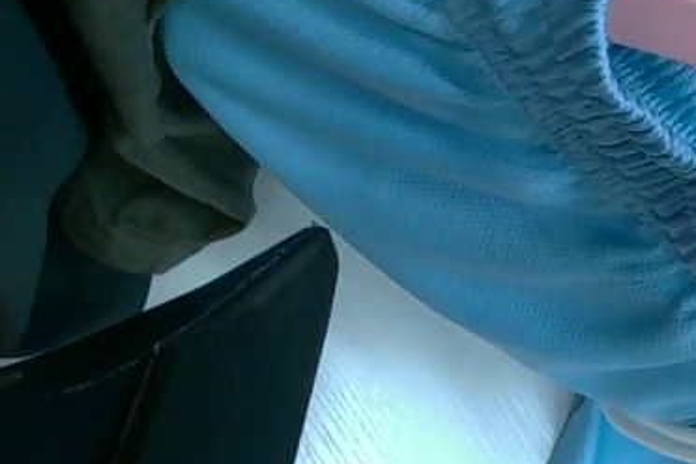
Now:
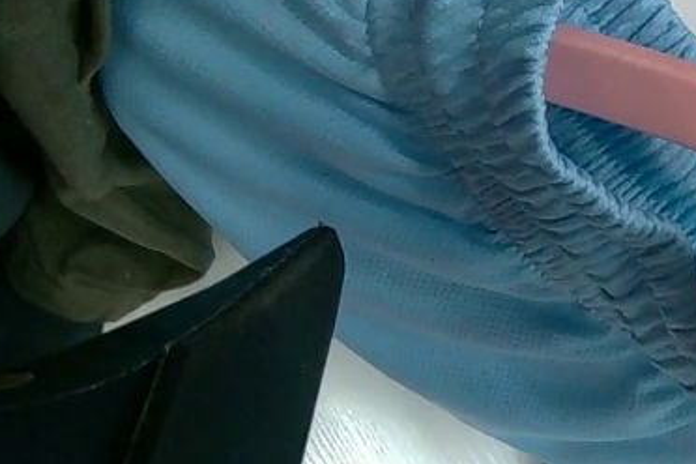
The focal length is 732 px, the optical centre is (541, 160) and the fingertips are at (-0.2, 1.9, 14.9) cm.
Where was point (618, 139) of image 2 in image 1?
[665, 75]
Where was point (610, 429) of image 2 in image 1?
[652, 354]
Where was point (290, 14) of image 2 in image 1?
out of view
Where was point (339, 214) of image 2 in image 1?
[399, 147]
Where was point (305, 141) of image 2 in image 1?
[367, 80]
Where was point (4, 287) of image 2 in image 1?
[61, 237]
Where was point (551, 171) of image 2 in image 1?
[611, 102]
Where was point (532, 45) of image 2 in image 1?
out of view
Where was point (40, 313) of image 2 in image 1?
[95, 263]
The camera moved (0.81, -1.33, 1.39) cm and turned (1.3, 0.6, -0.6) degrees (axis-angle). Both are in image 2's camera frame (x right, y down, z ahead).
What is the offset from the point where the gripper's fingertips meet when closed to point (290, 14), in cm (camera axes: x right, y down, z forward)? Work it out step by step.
Same point in image 1: out of view, so can't triangulate
Estimated depth ≈ 15.9 cm
Right of the camera = (x - centre x) × depth / focal length = (290 - 541) × 15.9 / 732 = -5.5 cm
Down from the camera = (y - centre y) × depth / focal length = (14 - 160) × 15.9 / 732 = -3.2 cm
Offset = (right, down, depth) - fingertips = (-5.5, -3.2, 15.9) - (-0.2, 1.9, 14.9) = (-5.3, -5.1, 1.0) cm
Is that point where the fingertips would close? no
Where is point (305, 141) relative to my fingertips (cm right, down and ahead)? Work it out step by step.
Same point in image 1: (367, 80)
Lens distortion: small
Corrected for the turn = (367, 80) rotated by (-1.3, -0.6, 0.6) degrees = (360, 95)
Disparity in x = 360 - 305 = 55 px
Pixels from centre = 360 - 541 = -181 px
Depth = (focal length × move right - pixels from centre × move ahead) / disparity = (732 × 0.81 - (-181) × 1.39) / 55 = (592.92 - (-251.59)) / 55 = 844.51 / 55 = 15.4 cm
Right of the camera = (x - centre x) × depth / focal length = (305 - 541) × 15.4 / 732 = -5.0 cm
Down from the camera = (y - centre y) × depth / focal length = (141 - 160) × 15.4 / 732 = -0.4 cm
Offset = (right, down, depth) - fingertips = (-5.0, -0.4, 15.4) - (-0.2, 1.9, 14.9) = (-4.8, -2.3, 0.5) cm
Is that point where the fingertips would close? no
